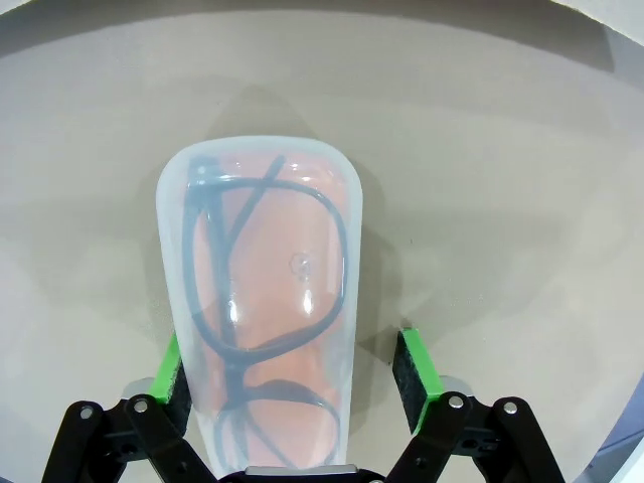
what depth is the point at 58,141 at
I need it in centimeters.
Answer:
11.4 cm
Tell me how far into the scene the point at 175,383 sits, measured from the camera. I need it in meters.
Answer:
0.102 m
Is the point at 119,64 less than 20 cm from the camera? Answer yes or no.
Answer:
yes
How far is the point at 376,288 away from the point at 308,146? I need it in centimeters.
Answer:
6.4 cm
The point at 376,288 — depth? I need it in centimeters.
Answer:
14.1 cm
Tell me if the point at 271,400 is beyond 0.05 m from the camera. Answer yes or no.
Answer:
yes
